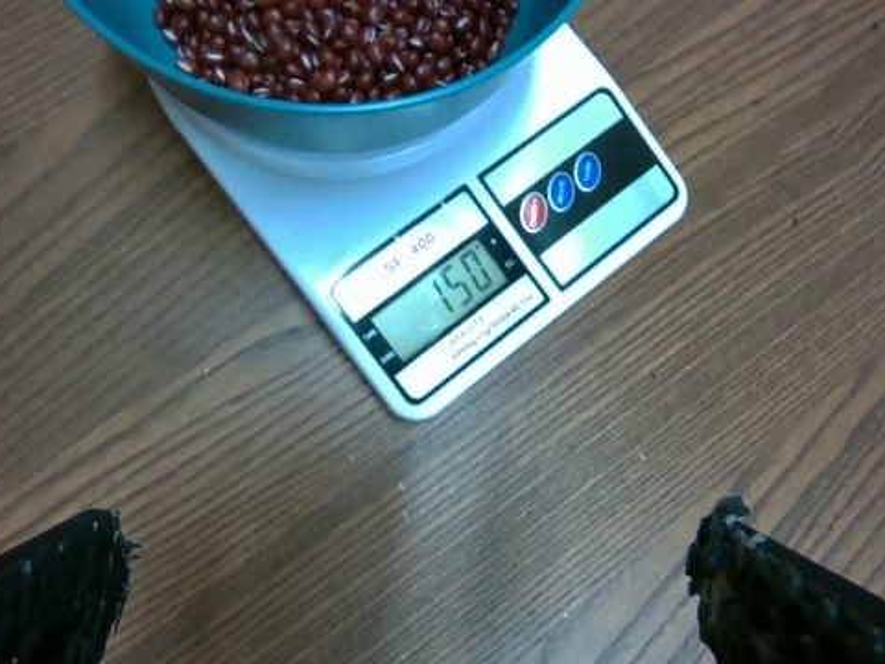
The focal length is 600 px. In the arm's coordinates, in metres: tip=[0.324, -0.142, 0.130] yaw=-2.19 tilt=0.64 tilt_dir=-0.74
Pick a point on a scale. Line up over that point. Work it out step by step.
Scale: at (447, 237)
Going straight down, the gripper lands at: (386, 483)
Gap right in the image ≈ 0.021 m
Gap up in the image ≈ 0.093 m
Image right, in the arm's axes = (cos(yaw), sin(yaw)) = (cos(-2.19), sin(-2.19)) = (-0.580, -0.814)
Image up, in the arm's axes = (-sin(yaw), cos(yaw)) = (0.814, -0.580)
Move = gap right × image right + gap up × image up = 0.021 × (-0.580, -0.814) + 0.093 × (0.814, -0.580) = (0.064, -0.071) m
Target = tip + move = (0.324, -0.142) + (0.064, -0.071) = (0.388, -0.213) m
Length of the move = √(0.064² + (-0.071)²) = 0.096 m
Lined up to begin with (within 0.02 m)? 0.096 ≥ 0.02, so no
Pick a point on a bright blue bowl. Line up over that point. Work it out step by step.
Bright blue bowl: at (325, 128)
Going straight down, the gripper lands at: (386, 483)
Gap right in the image ≈ -0.020 m
Gap up in the image ≈ 0.097 m
Image right, in the arm's axes = (cos(yaw), sin(yaw)) = (cos(-2.19), sin(-2.19)) = (-0.580, -0.814)
Image up, in the arm's axes = (-sin(yaw), cos(yaw)) = (0.814, -0.580)
Move = gap right × image right + gap up × image up = -0.020 × (-0.580, -0.814) + 0.097 × (0.814, -0.580) = (0.091, -0.040) m
Target = tip + move = (0.324, -0.142) + (0.091, -0.040) = (0.415, -0.182) m
Length of the move = √(0.091² + (-0.040)²) = 0.099 m
Lined up to begin with (within 0.02 m)? 0.099 ≥ 0.02, so no
